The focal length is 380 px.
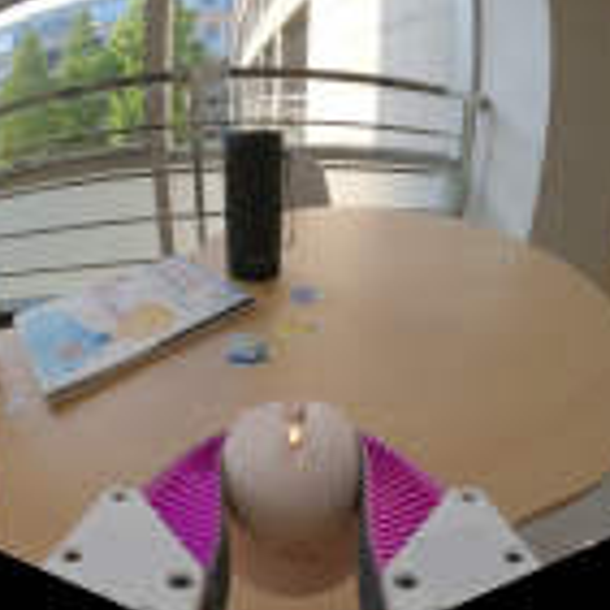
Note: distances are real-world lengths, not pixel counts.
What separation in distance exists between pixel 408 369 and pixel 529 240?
1.485 metres

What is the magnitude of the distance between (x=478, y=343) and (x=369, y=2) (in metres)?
3.414

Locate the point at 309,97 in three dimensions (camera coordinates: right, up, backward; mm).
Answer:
(28, 962, -1572)

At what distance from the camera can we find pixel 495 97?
1.520 metres

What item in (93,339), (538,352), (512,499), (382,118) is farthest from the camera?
(382,118)

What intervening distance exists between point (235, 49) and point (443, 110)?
1173mm

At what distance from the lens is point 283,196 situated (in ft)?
1.712

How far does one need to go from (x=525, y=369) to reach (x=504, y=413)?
92 mm

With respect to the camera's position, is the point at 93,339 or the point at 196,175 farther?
the point at 196,175

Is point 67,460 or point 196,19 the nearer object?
point 67,460

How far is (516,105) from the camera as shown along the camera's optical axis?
1393 mm

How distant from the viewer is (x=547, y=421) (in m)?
0.321

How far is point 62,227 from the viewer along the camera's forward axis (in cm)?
151.4

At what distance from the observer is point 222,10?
1.305 metres

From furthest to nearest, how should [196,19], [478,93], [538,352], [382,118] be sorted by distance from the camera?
[382,118], [478,93], [196,19], [538,352]

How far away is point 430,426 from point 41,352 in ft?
1.397

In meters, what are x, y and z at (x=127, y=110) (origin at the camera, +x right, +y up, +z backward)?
(-0.784, 0.868, -1.391)

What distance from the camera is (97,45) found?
3.860 ft

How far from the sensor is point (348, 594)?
18.5 centimetres

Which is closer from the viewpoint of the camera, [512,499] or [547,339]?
[512,499]

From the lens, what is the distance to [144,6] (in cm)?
114.6

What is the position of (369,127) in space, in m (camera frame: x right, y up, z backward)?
(0.320, 0.852, -1.669)

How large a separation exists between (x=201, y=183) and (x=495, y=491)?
1.577m
